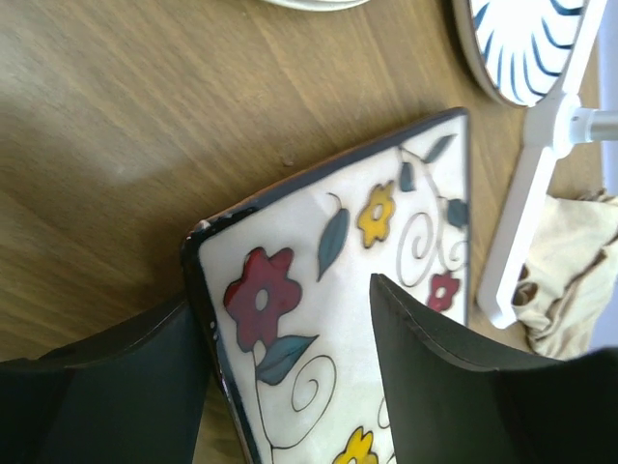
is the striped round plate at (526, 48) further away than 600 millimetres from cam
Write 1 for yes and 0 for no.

0

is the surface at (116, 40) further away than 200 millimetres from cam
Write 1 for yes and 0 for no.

0

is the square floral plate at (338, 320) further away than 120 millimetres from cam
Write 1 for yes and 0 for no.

1

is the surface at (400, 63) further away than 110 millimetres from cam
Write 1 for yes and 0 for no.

1

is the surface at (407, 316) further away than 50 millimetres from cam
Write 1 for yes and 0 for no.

1

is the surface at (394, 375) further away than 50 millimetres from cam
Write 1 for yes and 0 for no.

1

